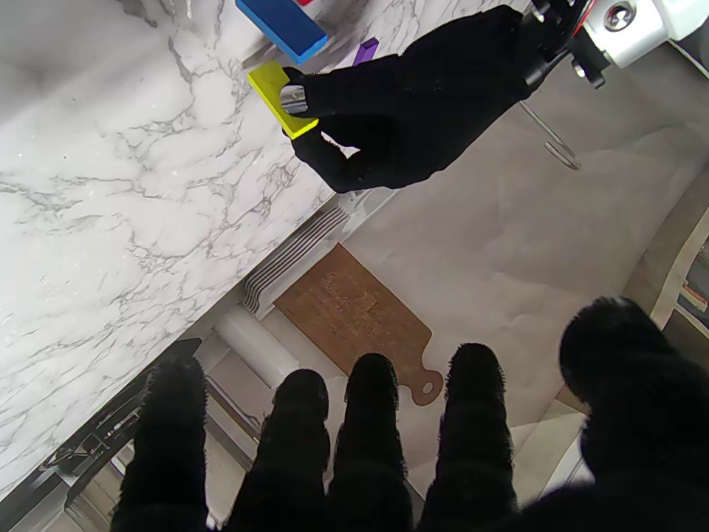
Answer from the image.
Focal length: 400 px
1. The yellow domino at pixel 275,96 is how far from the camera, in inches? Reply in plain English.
The distance between the lens and the yellow domino at pixel 275,96 is 9.5 in.
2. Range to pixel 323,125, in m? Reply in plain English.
The range from the camera to pixel 323,125 is 0.262 m.
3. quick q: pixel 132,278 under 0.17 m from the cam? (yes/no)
No
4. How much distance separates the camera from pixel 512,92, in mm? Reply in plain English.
The camera is separated from pixel 512,92 by 218 mm.
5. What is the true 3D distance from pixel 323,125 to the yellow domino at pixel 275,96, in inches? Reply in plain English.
From pixel 323,125 to the yellow domino at pixel 275,96 it is 1.4 in.
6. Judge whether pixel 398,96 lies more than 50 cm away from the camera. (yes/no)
No
